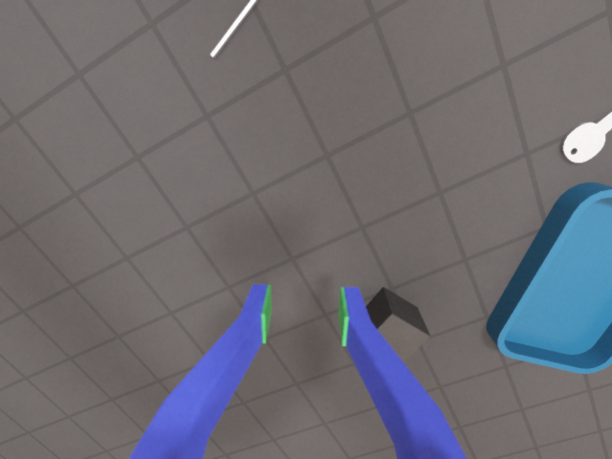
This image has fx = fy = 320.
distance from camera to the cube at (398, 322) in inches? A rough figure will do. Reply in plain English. About 8 inches.
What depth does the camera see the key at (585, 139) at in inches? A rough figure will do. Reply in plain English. 7 inches.
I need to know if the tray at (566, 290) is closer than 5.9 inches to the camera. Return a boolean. False
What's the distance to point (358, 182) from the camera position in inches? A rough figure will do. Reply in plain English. Somewhere near 8 inches.
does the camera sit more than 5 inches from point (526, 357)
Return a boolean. True
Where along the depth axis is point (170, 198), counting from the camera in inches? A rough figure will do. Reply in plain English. The depth is 8 inches.
